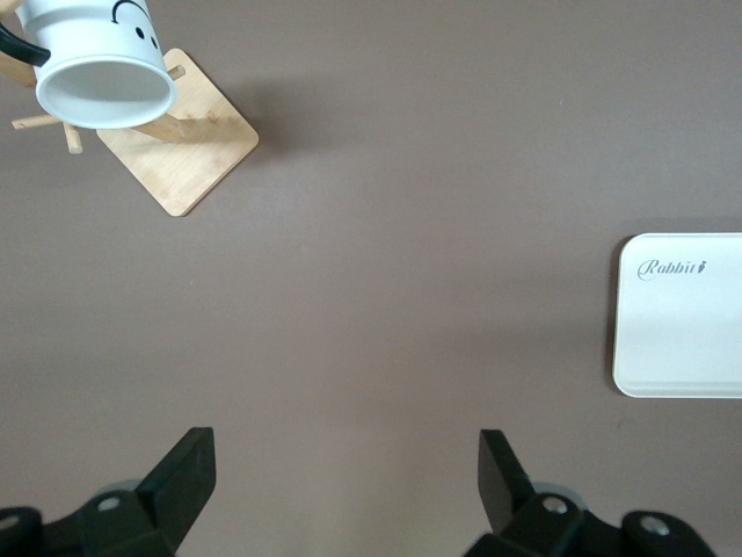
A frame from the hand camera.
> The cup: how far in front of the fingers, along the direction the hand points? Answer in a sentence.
Along where the gripper points, the separation between its tips and the cup is 157 mm.
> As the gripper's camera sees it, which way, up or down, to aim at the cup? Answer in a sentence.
Seen from the hand camera, aiming at the cup calls for a shift up.
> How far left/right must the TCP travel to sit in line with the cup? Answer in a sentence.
I need to move sideways to line up with the cup, and the move is 181 mm to the left.
